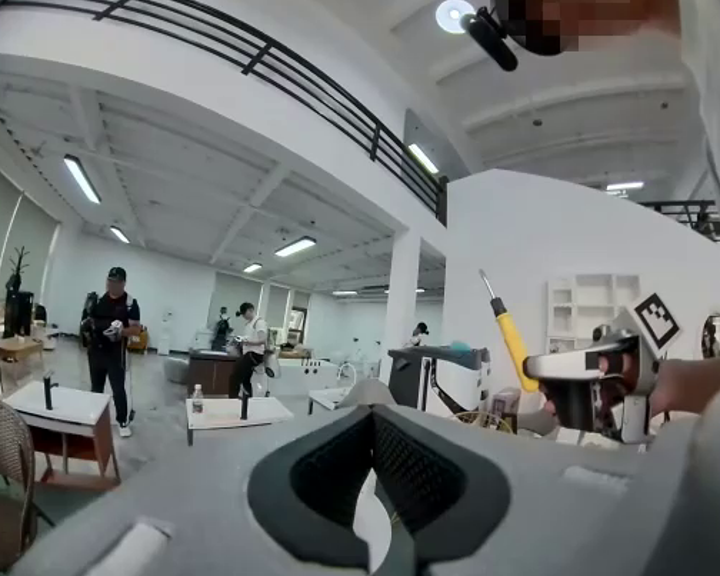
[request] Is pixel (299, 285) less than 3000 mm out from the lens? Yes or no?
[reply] no
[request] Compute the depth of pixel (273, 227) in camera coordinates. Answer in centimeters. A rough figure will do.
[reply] about 347 cm
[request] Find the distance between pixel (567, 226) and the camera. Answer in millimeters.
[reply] about 1918 mm
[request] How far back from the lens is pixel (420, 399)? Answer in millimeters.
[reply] about 1415 mm
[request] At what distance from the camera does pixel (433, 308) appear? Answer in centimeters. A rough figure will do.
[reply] about 555 cm
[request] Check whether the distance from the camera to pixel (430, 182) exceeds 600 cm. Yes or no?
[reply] no
